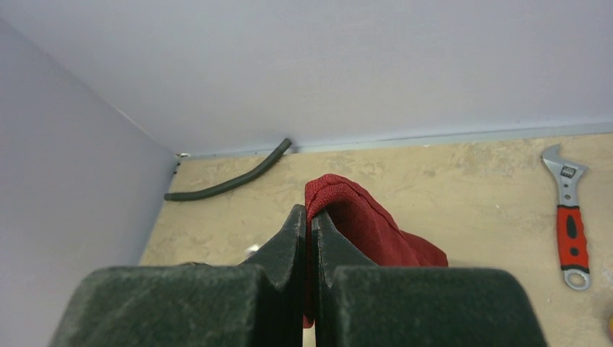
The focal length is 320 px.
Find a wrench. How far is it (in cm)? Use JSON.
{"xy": [567, 170], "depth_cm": 53.4}
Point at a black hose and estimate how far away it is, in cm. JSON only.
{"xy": [190, 195], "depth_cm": 82.7}
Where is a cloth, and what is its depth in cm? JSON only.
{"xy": [358, 218], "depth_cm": 15.6}
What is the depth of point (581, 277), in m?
0.47
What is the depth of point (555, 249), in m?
0.50
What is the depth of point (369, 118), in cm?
67.6
